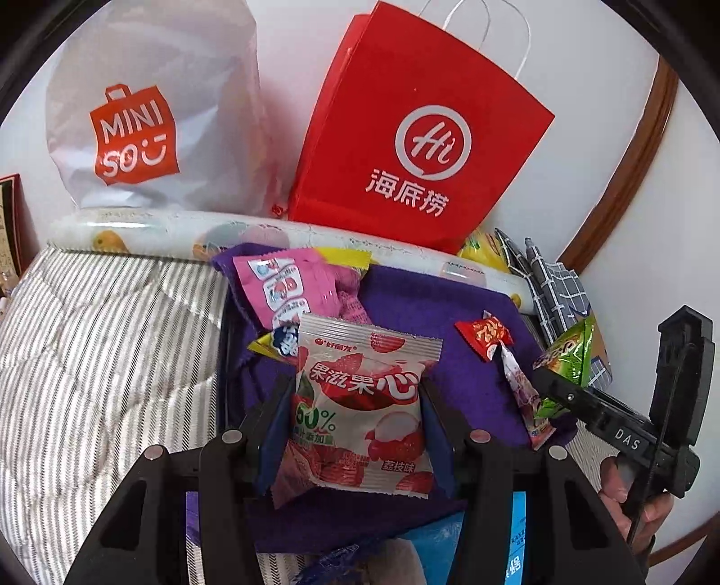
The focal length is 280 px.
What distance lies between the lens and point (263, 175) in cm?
24.6

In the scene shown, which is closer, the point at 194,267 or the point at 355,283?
the point at 355,283

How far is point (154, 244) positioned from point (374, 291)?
20.6 centimetres

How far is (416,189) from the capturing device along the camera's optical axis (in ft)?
0.89

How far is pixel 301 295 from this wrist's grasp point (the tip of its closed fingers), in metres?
0.06

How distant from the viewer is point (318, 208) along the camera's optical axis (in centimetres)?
27.6

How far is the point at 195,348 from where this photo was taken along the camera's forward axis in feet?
0.56

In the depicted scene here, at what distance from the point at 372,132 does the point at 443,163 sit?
83mm

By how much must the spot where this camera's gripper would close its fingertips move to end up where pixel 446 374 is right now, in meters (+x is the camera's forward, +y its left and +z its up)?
(0.107, -0.082, -0.021)

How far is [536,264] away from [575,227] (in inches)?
13.35

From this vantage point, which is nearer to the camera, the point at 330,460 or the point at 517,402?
the point at 330,460

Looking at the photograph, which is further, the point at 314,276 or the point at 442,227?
the point at 442,227

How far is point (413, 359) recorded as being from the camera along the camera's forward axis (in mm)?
110

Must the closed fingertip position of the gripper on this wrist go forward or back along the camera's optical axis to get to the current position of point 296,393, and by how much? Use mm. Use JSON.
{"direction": "back", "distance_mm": 29}

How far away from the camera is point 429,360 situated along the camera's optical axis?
0.362ft

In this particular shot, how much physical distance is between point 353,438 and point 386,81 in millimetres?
265

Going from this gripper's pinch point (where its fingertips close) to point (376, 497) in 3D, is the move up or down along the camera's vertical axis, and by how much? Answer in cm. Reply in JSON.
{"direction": "down", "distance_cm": 7.6}

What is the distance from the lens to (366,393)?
96mm

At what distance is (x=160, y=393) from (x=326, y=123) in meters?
0.25

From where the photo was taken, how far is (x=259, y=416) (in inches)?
3.30

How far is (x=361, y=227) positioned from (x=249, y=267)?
0.543ft

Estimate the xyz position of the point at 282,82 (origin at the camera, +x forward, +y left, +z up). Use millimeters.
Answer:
(241, 89, 281)

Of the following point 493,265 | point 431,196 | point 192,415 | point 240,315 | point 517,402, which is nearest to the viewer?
point 192,415

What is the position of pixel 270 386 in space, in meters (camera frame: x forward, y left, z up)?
(0.169, 0.055, -0.048)

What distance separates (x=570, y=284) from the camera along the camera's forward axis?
0.46m

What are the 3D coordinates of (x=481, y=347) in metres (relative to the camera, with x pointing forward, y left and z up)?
(0.267, -0.132, -0.037)

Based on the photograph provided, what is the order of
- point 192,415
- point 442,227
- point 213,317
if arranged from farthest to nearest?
point 442,227 → point 213,317 → point 192,415
